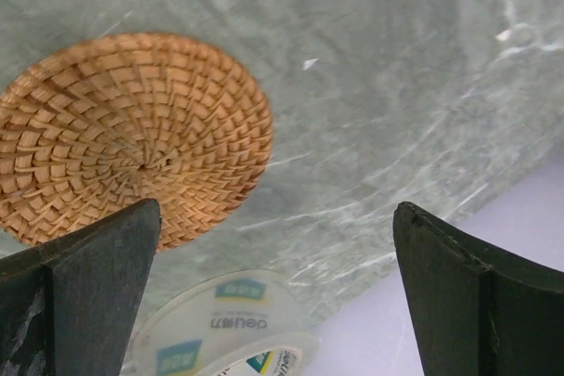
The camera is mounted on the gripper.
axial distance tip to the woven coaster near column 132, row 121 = 2 cm
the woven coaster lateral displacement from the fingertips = left by 5 cm
